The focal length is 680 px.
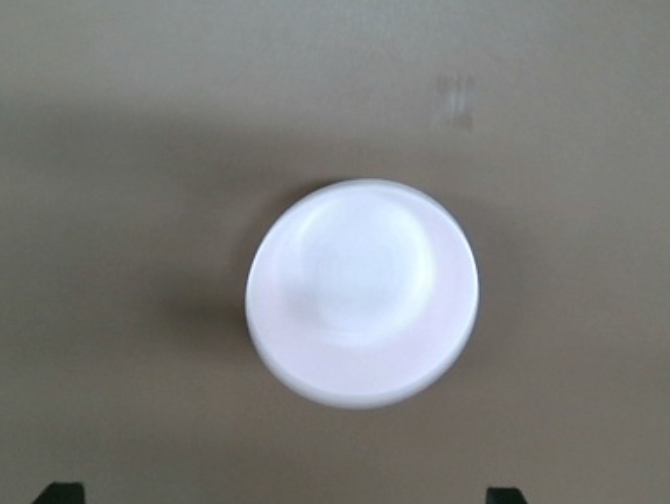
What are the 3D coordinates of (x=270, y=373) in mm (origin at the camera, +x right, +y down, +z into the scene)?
(-39, 73, 410)

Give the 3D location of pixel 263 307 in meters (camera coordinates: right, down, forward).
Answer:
(-0.040, 0.031, 0.380)

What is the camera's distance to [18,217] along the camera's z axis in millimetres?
369

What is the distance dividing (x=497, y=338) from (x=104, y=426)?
0.245 metres

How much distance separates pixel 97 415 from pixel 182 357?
0.064 m

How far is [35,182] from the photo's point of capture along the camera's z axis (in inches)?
14.35

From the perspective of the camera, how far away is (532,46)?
368 millimetres

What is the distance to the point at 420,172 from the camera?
0.383 m

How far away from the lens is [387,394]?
39.4 centimetres

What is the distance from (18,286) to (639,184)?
14.25 inches

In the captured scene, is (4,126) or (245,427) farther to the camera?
(245,427)

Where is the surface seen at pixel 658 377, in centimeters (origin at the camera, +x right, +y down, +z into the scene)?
(20.7, 8.0, 43.4)

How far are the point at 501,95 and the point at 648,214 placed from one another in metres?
0.117

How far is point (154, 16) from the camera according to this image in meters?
0.347

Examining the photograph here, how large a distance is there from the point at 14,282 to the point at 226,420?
0.483 feet

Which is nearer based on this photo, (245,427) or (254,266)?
(254,266)

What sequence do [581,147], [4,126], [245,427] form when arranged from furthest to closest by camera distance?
[245,427] > [581,147] > [4,126]

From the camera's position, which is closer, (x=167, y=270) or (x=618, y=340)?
(x=167, y=270)

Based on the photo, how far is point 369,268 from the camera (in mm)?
392

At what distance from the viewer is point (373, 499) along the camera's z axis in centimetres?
44.0

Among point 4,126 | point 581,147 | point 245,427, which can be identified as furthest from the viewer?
point 245,427

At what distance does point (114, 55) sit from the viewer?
1.148ft

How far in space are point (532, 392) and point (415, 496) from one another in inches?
4.00
